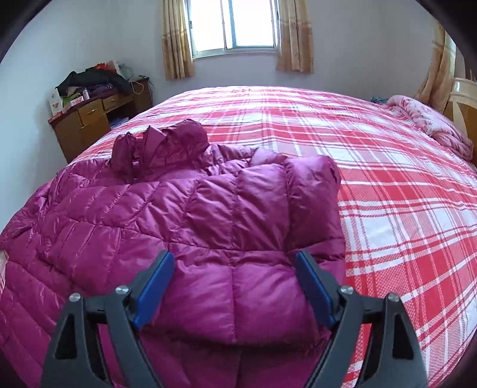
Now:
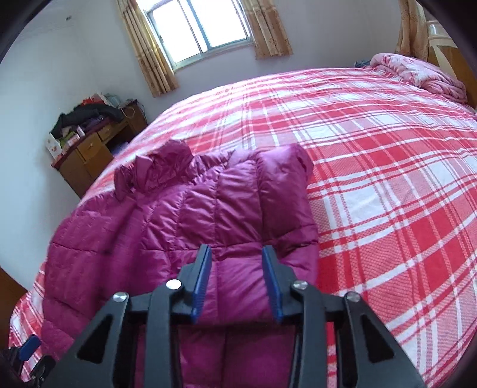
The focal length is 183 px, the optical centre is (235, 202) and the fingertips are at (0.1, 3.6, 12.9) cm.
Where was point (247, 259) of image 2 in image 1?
[269, 268]
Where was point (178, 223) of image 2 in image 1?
[185, 212]
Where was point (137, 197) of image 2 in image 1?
[138, 172]
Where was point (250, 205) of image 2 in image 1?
[278, 209]
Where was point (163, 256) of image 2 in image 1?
[162, 247]
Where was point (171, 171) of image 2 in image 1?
[183, 153]
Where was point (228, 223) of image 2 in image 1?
[250, 225]
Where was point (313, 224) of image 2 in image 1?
[343, 238]
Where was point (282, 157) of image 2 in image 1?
[314, 165]
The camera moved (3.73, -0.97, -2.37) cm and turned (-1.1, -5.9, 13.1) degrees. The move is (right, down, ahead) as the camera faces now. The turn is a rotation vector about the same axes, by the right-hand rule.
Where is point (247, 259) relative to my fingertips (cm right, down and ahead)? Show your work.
In image 1: (269, 268)
Lens distortion: small
With the camera's turn undone = (269, 268) rotated by (1.1, 5.9, -13.1) degrees = (303, 254)
Disparity in x = 303 − 247 = 56 px
Pixels from centre = 303 − 235 = 68 px
Depth = (focal length × move right − pixels from centre × move ahead) ÷ disparity = (183 × 3.73 − 68 × (-2.37)) ÷ 56 = (682.59 − (-161.16)) ÷ 56 = 843.75 ÷ 56 = 15.1 cm
Right of the camera = (x − centre x) × depth ÷ focal length = (247 − 235) × 15.1 ÷ 183 = 1.0 cm
Down from the camera = (y − centre y) × depth ÷ focal length = (259 − 202) × 15.1 ÷ 183 = 4.7 cm
Offset = (right, down, depth) − fingertips = (1.0, 4.7, 15.1) − (0.1, 3.6, 12.9) = (0.9, 1.1, 2.2) cm
Would the fingertips close on that exact spot? no
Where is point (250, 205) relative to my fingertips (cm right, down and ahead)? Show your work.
In image 1: (278, 209)
Lens distortion: small
With the camera's turn undone = (278, 209) rotated by (1.1, 5.9, -13.1) degrees = (298, 193)
Disparity in x = 298 − 250 = 48 px
Pixels from centre = 298 − 235 = 63 px
Depth = (focal length × move right − pixels from centre × move ahead) ÷ disparity = (183 × 3.73 − 63 × (-2.37)) ÷ 48 = (682.59 − (-149.31)) ÷ 48 = 831.9 ÷ 48 = 17.3 cm
Right of the camera = (x − centre x) × depth ÷ focal length = (250 − 235) × 17.3 ÷ 183 = 1.4 cm
Down from the camera = (y − centre y) × depth ÷ focal length = (205 − 202) × 17.3 ÷ 183 = 0.3 cm
Offset = (right, down, depth) − fingertips = (1.4, 0.3, 17.3) − (0.1, 3.6, 12.9) = (1.3, -3.3, 4.4) cm
Would the fingertips close on that exact spot? no
